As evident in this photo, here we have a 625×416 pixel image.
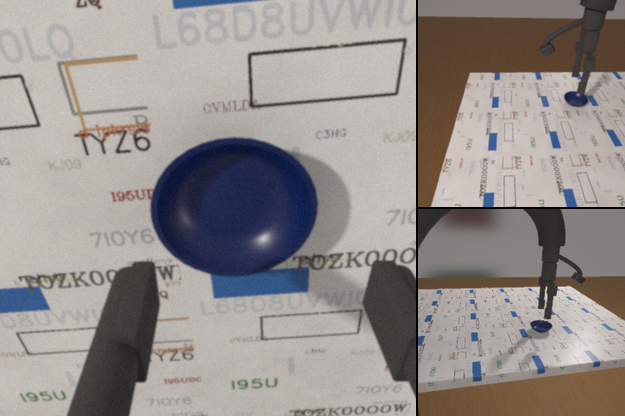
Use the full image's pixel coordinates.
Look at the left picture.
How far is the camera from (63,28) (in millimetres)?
158

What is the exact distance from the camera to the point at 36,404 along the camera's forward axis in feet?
1.006

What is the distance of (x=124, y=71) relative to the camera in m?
0.166

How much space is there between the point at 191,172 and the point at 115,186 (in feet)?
0.134

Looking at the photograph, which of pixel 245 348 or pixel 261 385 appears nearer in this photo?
pixel 245 348

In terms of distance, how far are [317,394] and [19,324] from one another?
8.61 inches

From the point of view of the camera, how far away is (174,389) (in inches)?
11.57

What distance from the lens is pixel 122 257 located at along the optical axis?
0.730ft

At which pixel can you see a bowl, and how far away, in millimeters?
(234, 206), 198 millimeters

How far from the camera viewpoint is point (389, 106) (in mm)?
172

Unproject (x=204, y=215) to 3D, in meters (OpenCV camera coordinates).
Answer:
(-0.002, 0.004, 0.201)

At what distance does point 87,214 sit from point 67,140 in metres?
0.042

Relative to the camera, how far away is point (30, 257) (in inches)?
8.81

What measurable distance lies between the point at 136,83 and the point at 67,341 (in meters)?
0.183

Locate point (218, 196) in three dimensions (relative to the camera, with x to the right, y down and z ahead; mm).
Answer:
(5, -6, 195)

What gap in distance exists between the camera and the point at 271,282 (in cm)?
23.2
